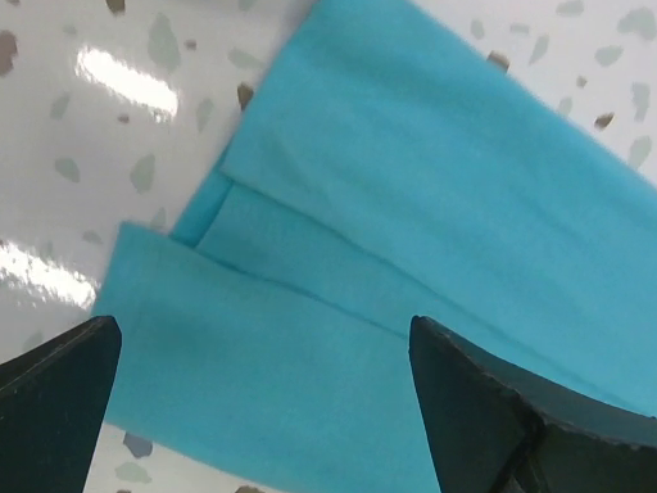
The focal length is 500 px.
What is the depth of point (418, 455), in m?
0.26
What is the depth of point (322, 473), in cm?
24.8
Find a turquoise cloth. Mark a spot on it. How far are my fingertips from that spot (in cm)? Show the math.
Where the fingertips would meet: at (261, 326), depth ≈ 14.8 cm
Turquoise cloth: at (393, 182), depth ≈ 23.3 cm
Forward = object depth − fingertip depth = 23.3 − 14.8 = 8.5 cm
Right of the fingertips ≈ 5.6 cm
Down from the fingertips ≈ -5.3 cm
Straight-line distance = √(forward² + right² + down²) = √(8.5² + 5.6² + (-5.3)²) = 11.5 cm
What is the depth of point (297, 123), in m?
0.22
